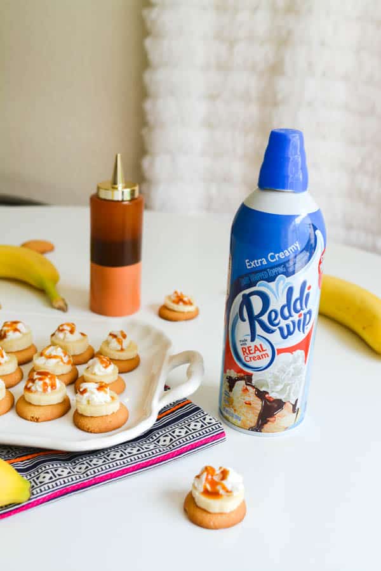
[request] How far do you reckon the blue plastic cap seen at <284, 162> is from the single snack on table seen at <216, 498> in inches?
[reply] 9.4
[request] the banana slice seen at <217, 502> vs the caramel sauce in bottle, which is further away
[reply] caramel sauce in bottle
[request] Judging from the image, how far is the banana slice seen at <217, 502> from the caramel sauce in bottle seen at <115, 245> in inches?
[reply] 14.5
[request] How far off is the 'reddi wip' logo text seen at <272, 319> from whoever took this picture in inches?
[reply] 28.4
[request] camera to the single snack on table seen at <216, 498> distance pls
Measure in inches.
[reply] 26.1
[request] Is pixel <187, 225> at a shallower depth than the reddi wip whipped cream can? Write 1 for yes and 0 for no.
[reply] 0
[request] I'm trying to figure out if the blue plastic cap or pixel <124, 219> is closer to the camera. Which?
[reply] blue plastic cap
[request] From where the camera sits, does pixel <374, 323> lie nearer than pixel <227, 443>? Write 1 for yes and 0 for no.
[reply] 0
